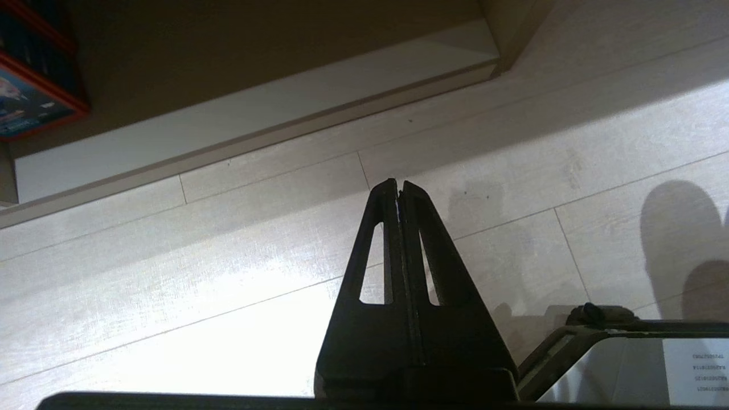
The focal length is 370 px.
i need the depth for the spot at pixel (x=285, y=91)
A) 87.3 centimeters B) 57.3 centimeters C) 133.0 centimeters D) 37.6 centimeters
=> B
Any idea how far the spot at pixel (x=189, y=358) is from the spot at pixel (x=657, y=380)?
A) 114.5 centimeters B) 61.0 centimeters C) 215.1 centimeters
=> B
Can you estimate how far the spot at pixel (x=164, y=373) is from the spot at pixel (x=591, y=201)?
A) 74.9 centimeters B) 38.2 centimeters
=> A
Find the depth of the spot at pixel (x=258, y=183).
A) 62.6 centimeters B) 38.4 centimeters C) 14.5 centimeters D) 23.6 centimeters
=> A
